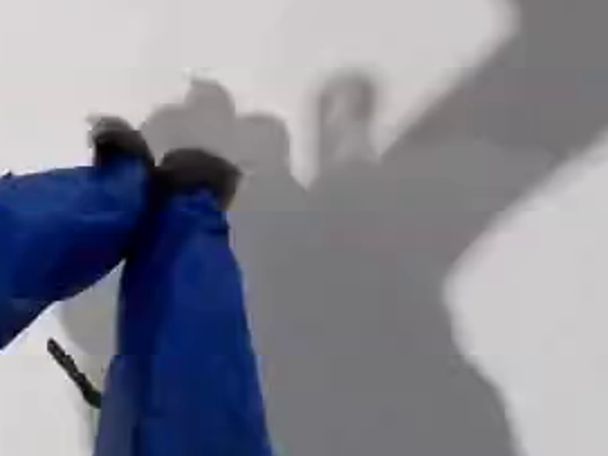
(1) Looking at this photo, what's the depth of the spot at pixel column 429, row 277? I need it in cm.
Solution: 15.7 cm or so.
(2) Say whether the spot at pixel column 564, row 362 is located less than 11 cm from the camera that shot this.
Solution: Nope
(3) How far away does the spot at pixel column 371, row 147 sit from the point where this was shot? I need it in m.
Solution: Approximately 0.155 m.
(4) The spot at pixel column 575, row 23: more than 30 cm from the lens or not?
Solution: Nope
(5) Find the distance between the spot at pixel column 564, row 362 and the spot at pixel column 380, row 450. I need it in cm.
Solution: About 3.2 cm apart.
